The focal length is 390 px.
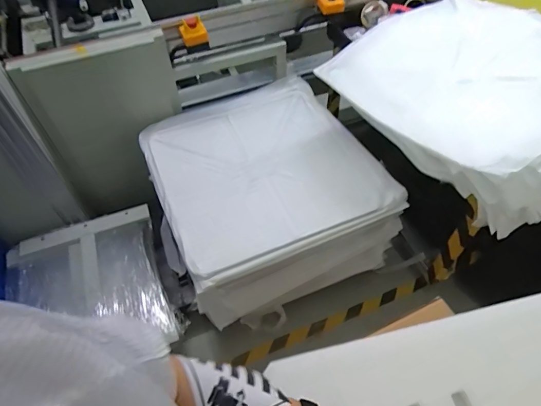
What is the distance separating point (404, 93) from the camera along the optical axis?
4.173ft

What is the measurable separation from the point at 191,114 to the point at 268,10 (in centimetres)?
50.9

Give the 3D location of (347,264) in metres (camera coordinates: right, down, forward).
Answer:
(0.264, 0.212, 1.330)

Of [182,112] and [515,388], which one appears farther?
[182,112]

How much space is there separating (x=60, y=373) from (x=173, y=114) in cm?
154.8

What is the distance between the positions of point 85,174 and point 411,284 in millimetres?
1509

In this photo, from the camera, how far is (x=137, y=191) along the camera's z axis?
184.5 cm

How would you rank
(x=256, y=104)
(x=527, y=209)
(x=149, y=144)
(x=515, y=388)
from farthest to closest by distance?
1. (x=256, y=104)
2. (x=149, y=144)
3. (x=527, y=209)
4. (x=515, y=388)

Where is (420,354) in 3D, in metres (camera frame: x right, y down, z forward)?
(0.257, 0.260, 0.662)

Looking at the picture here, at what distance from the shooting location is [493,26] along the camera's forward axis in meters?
1.344

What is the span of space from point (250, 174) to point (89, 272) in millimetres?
787

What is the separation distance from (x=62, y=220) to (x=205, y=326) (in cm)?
84.5

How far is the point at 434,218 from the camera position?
2.147m

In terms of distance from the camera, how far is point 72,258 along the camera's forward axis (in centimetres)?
158.0

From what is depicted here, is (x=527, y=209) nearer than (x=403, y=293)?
Yes

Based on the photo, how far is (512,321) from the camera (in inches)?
27.71

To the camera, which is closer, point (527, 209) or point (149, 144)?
point (527, 209)

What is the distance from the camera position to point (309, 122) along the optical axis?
1.496 metres

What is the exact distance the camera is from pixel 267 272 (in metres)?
1.183

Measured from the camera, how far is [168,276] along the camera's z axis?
1611 millimetres

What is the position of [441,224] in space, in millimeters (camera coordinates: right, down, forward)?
(948, 121, 2143)

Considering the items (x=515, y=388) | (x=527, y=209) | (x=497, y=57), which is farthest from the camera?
(x=497, y=57)

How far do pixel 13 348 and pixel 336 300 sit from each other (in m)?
1.486
